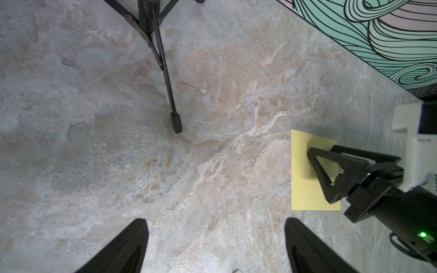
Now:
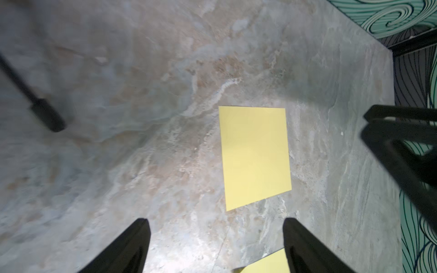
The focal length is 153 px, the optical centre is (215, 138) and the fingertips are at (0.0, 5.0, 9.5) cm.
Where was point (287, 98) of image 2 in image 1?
[324, 132]
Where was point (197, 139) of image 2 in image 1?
[255, 153]
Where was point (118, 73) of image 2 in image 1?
[211, 100]
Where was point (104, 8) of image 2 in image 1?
[208, 60]
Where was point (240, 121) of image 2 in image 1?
[286, 144]
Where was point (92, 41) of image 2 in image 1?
[200, 80]
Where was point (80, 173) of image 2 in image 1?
[182, 163]
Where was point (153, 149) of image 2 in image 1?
[226, 155]
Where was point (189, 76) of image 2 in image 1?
[253, 106]
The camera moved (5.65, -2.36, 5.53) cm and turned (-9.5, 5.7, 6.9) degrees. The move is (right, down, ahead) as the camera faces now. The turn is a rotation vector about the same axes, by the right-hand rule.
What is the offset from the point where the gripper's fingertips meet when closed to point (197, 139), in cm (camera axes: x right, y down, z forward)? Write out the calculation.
Same point in image 1: (255, 153)
Lens distortion: small
Corrected for the turn = (255, 153) rotated by (9.5, -5.7, -6.9) degrees = (239, 124)
Parallax in x = 239 - 197 = 42 px
Pixels from centre = 239 - 215 = 24 px
Depth = (focal length × move right - pixels from centre × move ahead) / parallax = (153 × 5.65 - 24 × 5.53) / 42 = (864.45 - 132.72) / 42 = 731.73 / 42 = 17.4 cm
Right of the camera = (x - centre x) × depth / focal length = (197 - 215) × 17.4 / 153 = -2.0 cm
Down from the camera = (y - centre y) × depth / focal length = (139 - 138) × 17.4 / 153 = 0.1 cm
From the fingertips = (right, down, depth) - fingertips = (-2.0, 0.1, 17.4) - (0.0, 5.0, 9.5) = (-2.0, -4.9, 7.9) cm
Between the fingers? no
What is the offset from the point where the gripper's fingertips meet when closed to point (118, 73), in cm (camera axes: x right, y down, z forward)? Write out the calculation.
Same point in image 1: (211, 100)
Lens distortion: small
Corrected for the turn = (211, 100) rotated by (9.5, -5.7, -6.9) degrees = (189, 73)
Parallax in x = 189 - 118 = 71 px
Pixels from centre = 189 - 215 = -26 px
Depth = (focal length × move right - pixels from centre × move ahead) / parallax = (153 × 5.65 - (-26) × 5.53) / 71 = (864.45 - (-143.78)) / 71 = 1008.23 / 71 = 14.2 cm
Right of the camera ≈ -9.0 cm
Down from the camera ≈ -5.7 cm
From the fingertips = (right, down, depth) - fingertips = (-9.0, -5.7, 14.2) - (0.0, 5.0, 9.5) = (-9.0, -10.7, 4.7) cm
Between the fingers? no
